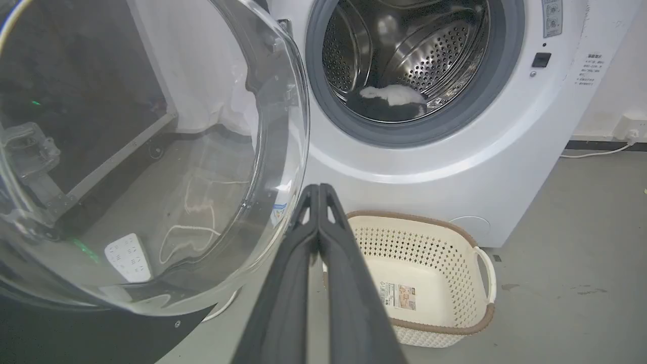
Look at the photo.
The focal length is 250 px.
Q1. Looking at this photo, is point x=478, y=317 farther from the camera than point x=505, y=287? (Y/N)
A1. N

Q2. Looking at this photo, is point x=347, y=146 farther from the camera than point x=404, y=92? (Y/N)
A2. N

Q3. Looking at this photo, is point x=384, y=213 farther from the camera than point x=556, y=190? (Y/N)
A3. N

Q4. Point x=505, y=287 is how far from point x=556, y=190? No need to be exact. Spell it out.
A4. Forty-eight centimetres

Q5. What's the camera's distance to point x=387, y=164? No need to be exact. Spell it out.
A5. Fifty-three centimetres

